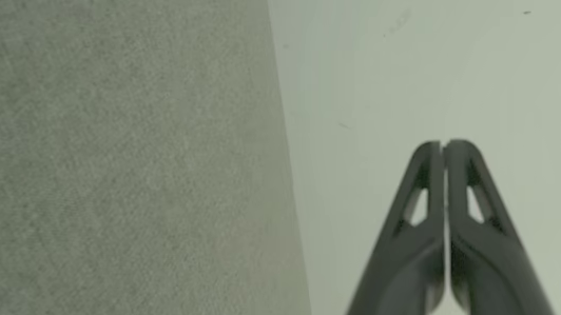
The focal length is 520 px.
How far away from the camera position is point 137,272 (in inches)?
9.09

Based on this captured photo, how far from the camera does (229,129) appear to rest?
29.6 cm

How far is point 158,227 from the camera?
0.789 ft

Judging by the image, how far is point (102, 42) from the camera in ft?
0.640

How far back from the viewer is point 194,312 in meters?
0.280

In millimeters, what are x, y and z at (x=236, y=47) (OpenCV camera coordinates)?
(-24, -62, 300)

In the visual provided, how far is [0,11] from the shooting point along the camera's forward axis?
0.157 metres

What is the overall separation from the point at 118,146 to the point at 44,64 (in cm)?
4.5

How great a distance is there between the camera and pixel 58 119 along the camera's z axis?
18.2 cm

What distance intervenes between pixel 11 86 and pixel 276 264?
271 millimetres

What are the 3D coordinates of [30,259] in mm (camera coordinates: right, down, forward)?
(-70, 28, 180)

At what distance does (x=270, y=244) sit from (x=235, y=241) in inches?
2.74

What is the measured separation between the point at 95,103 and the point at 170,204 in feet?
0.218

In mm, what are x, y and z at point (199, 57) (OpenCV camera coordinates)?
(-37, -48, 260)

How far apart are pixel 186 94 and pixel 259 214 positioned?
0.426ft

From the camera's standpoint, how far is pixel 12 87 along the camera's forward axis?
164 mm

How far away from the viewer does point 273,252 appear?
0.394m
